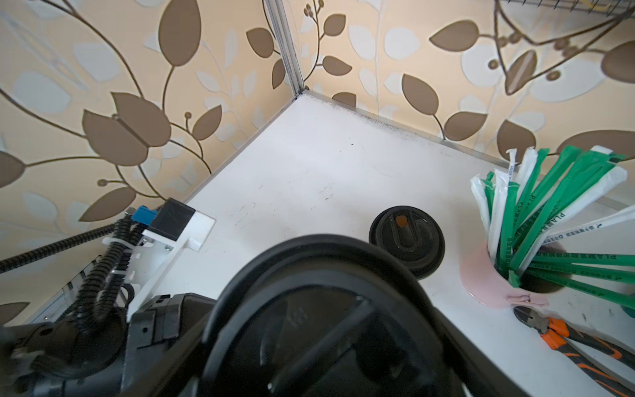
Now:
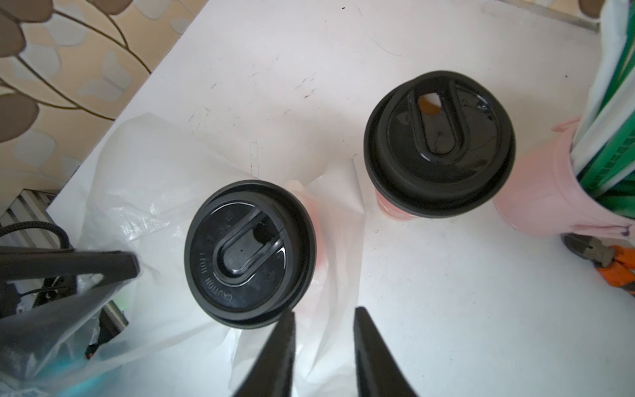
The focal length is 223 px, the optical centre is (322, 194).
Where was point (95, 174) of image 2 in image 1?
hidden
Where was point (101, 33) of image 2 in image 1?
[190, 151]
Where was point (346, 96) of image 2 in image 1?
[354, 200]
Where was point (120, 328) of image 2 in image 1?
hidden
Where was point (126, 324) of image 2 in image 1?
hidden
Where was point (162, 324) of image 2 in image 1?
hidden
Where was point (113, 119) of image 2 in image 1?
hidden
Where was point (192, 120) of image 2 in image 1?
[243, 209]
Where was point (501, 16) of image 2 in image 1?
[453, 157]
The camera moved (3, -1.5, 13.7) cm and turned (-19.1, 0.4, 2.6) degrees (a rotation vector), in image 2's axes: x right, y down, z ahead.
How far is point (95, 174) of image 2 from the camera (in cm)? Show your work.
Same point in image 1: hidden, so can't triangulate
Depth ≈ 41.3 cm
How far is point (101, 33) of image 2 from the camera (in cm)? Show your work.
Same point in image 1: (190, 151)
Lens distortion: small, but non-square pixels can throw off triangulation
Depth ≈ 41.7 cm
